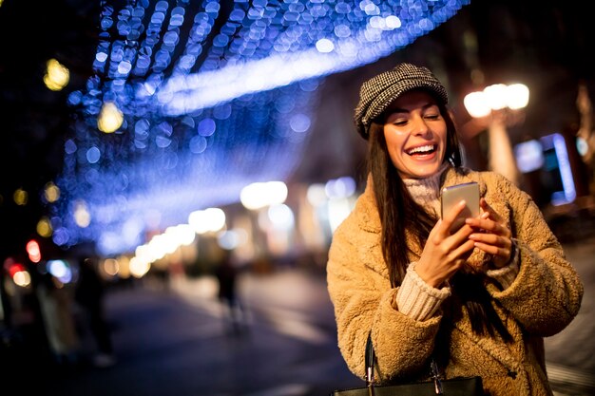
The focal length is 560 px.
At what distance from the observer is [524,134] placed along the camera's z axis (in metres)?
16.0

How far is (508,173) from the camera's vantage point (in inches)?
536

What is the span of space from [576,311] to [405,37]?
13379mm

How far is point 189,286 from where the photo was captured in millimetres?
38062

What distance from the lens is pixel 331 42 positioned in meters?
13.6

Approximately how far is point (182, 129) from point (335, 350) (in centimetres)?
445

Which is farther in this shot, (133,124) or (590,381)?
(133,124)

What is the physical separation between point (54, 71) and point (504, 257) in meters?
6.39

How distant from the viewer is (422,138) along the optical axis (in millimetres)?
2072

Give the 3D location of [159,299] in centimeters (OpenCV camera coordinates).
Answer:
(-795, 585, 3228)

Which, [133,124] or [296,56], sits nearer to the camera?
[133,124]

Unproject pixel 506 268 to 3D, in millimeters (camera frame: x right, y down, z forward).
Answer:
(672, 227, 1808)

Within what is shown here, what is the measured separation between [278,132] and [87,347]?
13.5m

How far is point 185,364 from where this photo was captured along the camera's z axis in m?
10.5

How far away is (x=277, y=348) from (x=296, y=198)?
19.9m

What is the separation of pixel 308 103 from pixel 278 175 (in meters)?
7.18

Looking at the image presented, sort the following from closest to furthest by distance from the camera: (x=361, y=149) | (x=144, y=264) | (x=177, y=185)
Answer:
(x=361, y=149)
(x=177, y=185)
(x=144, y=264)

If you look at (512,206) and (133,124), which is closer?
(512,206)

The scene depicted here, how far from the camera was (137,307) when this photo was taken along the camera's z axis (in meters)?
29.2

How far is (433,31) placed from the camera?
1506 centimetres

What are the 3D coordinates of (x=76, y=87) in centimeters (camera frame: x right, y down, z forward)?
(-303, -151, 770)

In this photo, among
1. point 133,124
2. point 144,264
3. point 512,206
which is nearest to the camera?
point 512,206

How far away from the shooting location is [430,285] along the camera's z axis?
1767 mm
